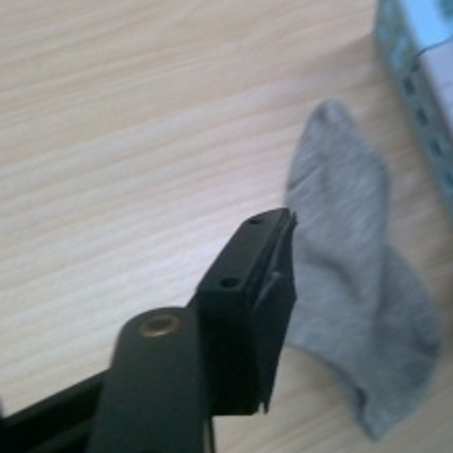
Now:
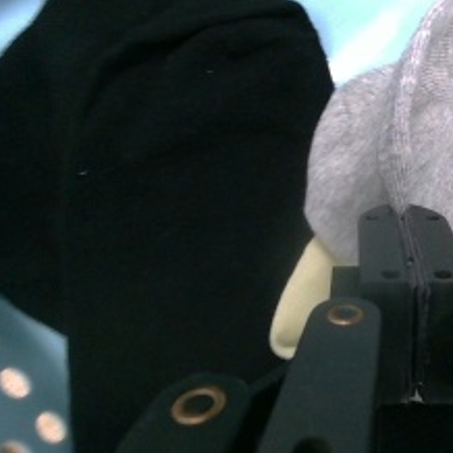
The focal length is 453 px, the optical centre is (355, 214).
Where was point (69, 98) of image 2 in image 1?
out of view
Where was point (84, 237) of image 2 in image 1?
out of view
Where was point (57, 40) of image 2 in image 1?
out of view
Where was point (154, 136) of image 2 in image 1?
out of view
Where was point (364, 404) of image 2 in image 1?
on the gripper
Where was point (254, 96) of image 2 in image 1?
out of view
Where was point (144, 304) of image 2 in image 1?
out of view
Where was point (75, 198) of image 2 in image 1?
out of view
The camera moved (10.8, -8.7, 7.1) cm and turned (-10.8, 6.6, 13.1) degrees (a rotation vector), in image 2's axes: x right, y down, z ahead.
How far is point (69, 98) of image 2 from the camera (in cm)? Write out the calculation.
Same point in image 1: out of view, so can't triangulate
Estimated depth ~ 12.7 cm
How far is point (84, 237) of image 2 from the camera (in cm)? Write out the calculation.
Same point in image 1: out of view, so can't triangulate
Estimated depth ~ 12.3 cm
